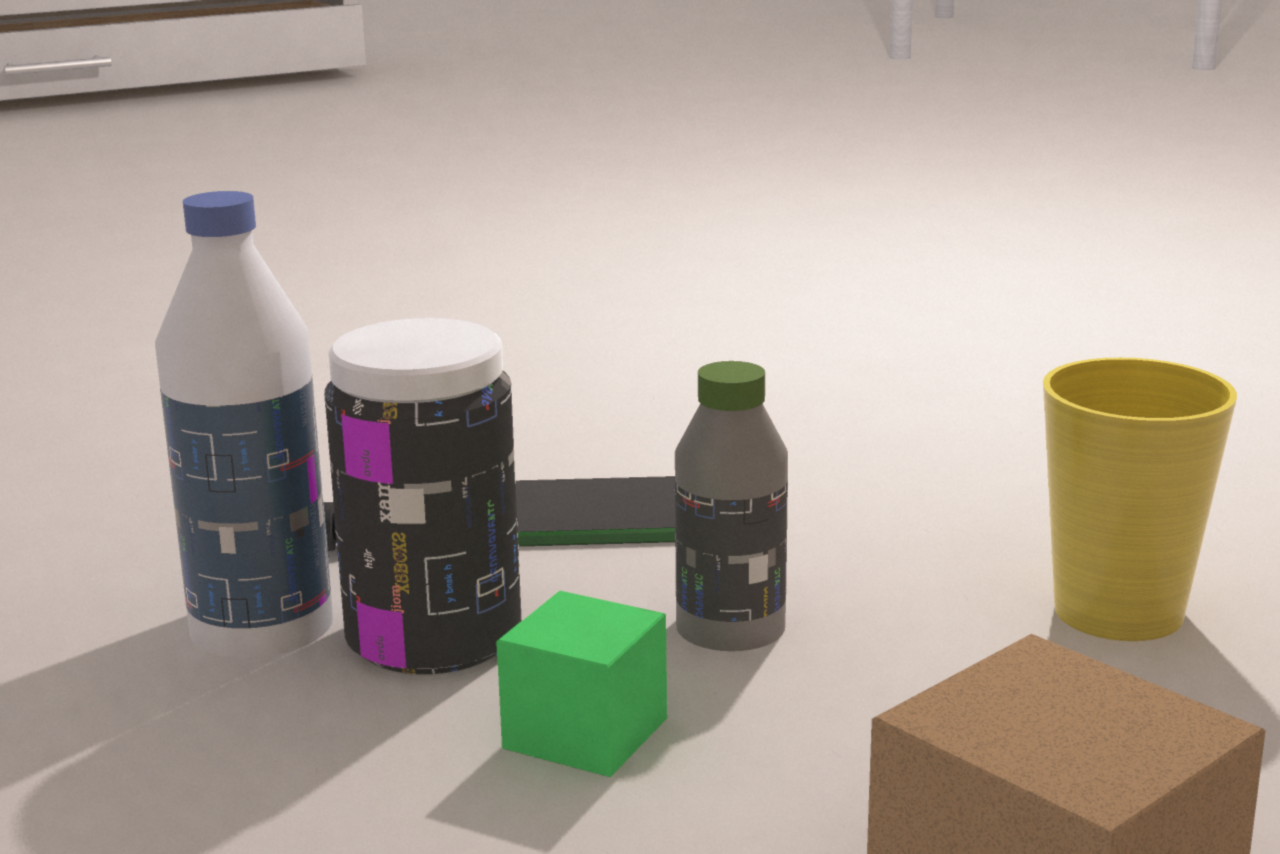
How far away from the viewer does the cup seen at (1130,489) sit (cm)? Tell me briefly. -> About 77.5 cm.
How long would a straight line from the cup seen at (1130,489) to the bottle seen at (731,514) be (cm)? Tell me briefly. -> Roughly 17.4 cm in a straight line.
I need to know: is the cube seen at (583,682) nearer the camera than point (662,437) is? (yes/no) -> Yes
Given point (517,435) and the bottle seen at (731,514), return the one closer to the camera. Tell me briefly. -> The bottle seen at (731,514) is nearer the lens.
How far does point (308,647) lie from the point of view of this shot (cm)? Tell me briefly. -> About 81.7 cm from the camera.
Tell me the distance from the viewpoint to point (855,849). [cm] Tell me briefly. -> 66.1 cm or so.
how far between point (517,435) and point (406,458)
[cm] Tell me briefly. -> They're about 31.8 cm apart.
